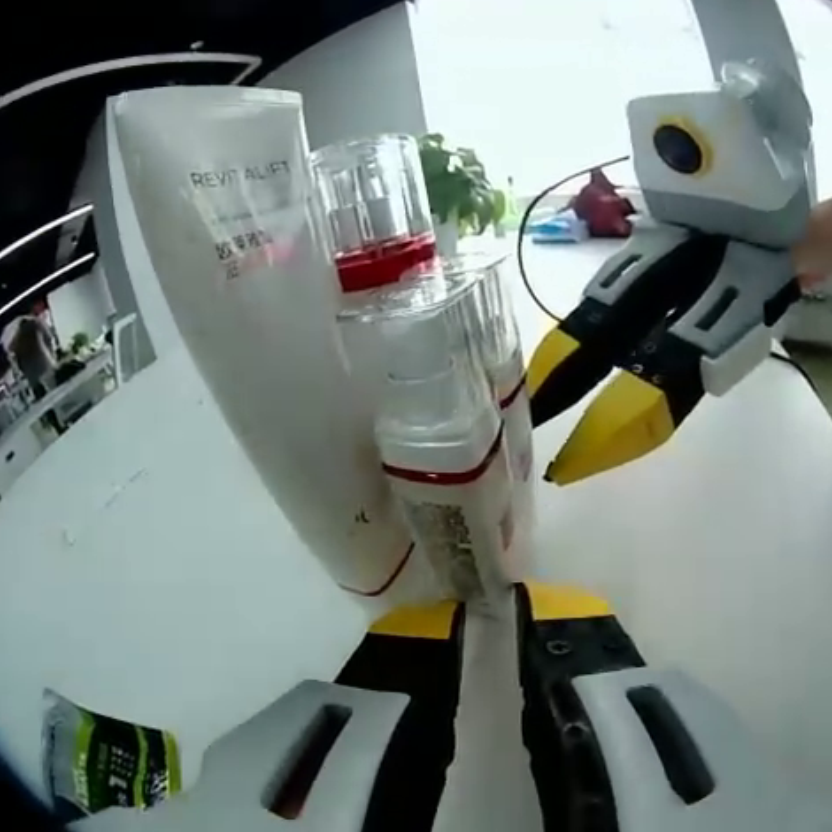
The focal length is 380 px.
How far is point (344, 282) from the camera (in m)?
0.105
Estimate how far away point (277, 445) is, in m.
0.079
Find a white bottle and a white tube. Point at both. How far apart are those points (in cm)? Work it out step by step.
White bottle: at (439, 434), depth ~ 7.9 cm
White tube: at (215, 156), depth ~ 5.1 cm
Gap across the image ~ 7.6 cm
Depth gap = 7.9 - 5.1 = 2.8 cm
Total distance = sqrt(gap across the image**2 + depth gap**2) = sqrt(7.6**2 + 2.8**2) = 8.1 cm
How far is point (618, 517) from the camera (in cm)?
16.5
